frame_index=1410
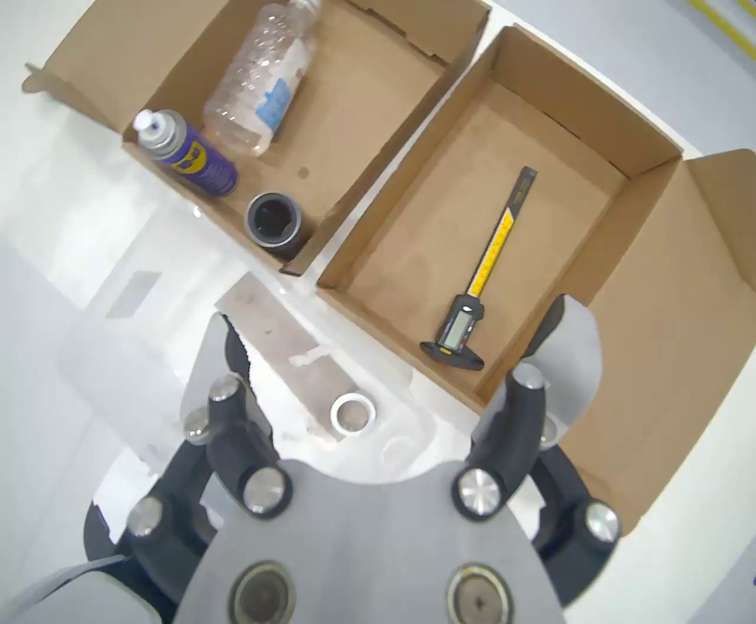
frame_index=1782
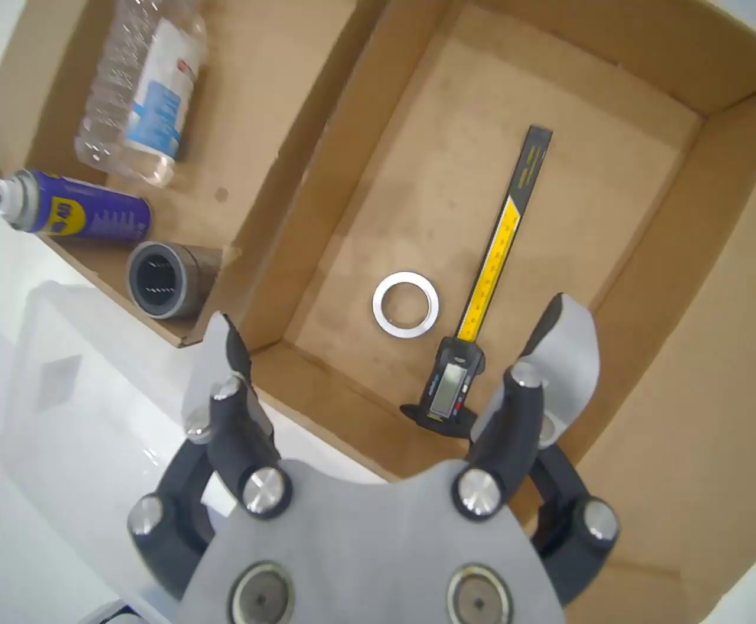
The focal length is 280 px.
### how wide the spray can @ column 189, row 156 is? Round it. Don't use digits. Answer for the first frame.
Four centimetres

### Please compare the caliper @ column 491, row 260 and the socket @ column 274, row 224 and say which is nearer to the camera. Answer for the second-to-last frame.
The socket

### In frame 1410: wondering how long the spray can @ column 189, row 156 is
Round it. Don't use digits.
Eleven centimetres

